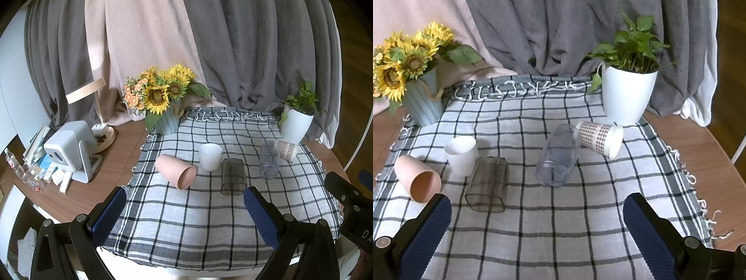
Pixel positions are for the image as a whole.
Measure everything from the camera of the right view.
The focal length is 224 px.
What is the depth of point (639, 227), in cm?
8.8
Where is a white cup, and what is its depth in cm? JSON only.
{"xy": [462, 154], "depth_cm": 40.6}
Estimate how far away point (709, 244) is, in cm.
27.5
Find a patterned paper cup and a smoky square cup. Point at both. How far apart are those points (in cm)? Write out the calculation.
Patterned paper cup: pixel (600, 134), depth ≈ 44.1 cm
Smoky square cup: pixel (488, 184), depth ≈ 39.7 cm
Offset in the image plane ≈ 23.7 cm
Depth offset = 44.1 - 39.7 = 4.4 cm
Distance = √(offset in the image plane² + depth offset²) = √(23.7² + 4.4²) = 24.1 cm
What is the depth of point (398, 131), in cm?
60.3
